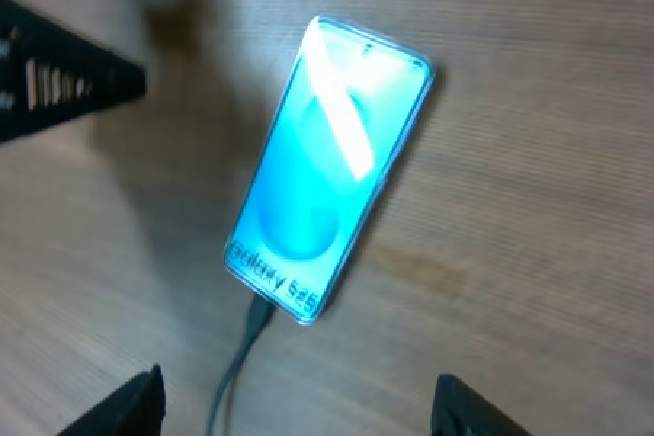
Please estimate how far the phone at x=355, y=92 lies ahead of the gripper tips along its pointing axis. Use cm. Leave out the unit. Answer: 16.2
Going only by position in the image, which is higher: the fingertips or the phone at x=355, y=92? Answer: the phone at x=355, y=92
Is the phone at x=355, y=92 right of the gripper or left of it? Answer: right
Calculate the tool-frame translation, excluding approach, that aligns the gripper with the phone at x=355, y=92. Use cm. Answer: right by 2.7 / up by 3.4
